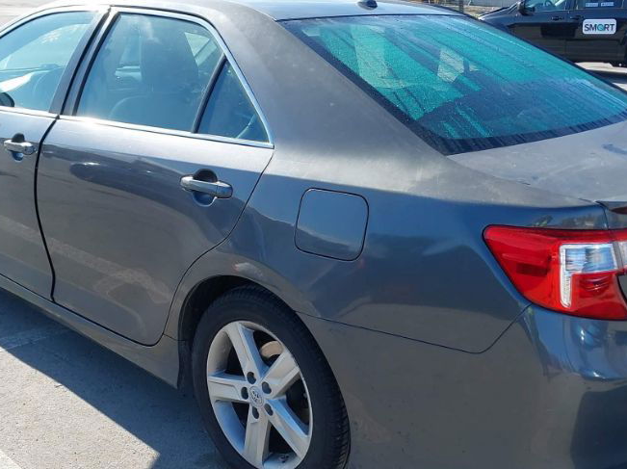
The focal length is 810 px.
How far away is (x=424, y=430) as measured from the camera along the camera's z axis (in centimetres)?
232

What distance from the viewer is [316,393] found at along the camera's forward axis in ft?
8.33

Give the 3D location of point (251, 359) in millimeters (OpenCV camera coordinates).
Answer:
(-208, 423, 2766)

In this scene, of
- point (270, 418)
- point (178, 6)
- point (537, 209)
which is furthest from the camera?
point (178, 6)

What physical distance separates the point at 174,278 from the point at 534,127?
4.46ft

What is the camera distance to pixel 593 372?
2.06 m

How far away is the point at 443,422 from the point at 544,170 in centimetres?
77

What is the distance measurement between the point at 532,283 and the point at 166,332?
149 cm

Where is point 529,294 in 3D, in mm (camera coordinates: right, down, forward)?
(555, 154, 2084)

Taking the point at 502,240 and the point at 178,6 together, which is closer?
the point at 502,240

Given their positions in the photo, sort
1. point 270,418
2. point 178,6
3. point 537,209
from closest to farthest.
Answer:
point 537,209
point 270,418
point 178,6

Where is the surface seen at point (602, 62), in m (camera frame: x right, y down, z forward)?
(5.31, -3.17, 14.82)

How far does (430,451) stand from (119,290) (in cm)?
147

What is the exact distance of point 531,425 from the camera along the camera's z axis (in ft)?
6.95

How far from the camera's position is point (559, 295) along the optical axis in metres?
2.07

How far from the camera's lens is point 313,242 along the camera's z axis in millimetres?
2423

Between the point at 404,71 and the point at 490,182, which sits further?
the point at 404,71

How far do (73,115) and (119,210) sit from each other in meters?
0.59

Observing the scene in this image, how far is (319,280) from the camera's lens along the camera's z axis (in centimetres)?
241

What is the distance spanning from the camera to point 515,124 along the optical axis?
8.82ft

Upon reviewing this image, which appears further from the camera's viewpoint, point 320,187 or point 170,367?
point 170,367

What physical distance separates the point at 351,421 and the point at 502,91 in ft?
4.24

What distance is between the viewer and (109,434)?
3.27 meters
